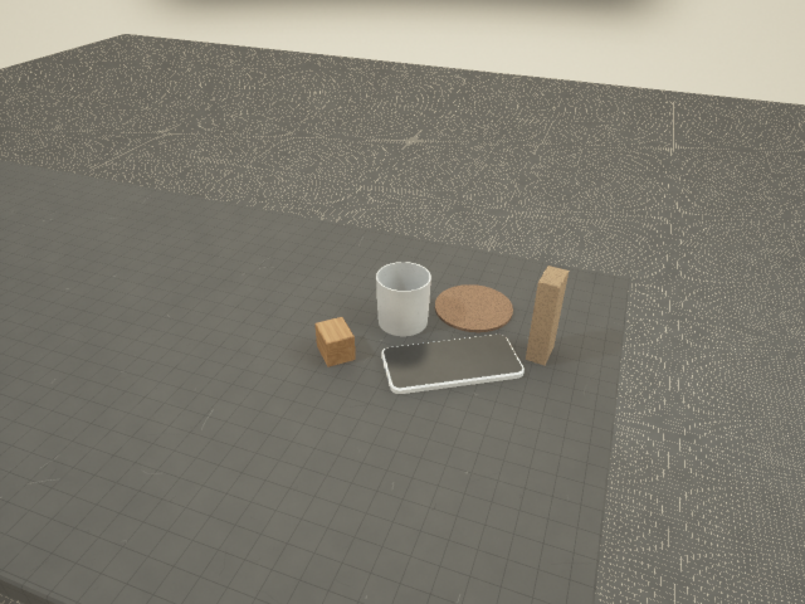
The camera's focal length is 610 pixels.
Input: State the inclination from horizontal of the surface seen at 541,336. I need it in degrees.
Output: 90°
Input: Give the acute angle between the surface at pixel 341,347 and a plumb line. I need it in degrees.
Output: 1°
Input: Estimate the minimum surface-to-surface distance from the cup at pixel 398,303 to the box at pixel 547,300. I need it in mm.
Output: 118 millimetres
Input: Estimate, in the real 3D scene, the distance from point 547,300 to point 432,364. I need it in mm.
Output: 136 millimetres
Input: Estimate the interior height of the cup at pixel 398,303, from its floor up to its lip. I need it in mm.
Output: 60 millimetres
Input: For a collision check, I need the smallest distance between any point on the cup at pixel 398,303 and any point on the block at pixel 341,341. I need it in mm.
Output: 46 millimetres
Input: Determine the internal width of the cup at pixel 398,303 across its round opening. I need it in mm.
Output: 58 millimetres
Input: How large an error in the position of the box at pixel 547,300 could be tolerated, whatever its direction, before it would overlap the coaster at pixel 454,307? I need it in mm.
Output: 42 millimetres
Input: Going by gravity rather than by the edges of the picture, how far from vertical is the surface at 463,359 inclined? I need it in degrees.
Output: 90°
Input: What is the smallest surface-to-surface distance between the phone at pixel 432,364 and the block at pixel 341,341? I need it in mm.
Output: 28 millimetres
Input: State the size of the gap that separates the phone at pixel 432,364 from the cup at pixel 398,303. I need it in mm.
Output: 23 millimetres
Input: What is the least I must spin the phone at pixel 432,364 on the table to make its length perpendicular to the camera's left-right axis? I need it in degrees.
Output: 78°
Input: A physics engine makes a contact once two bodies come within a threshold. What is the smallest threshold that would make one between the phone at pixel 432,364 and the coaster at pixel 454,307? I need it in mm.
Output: 14 millimetres
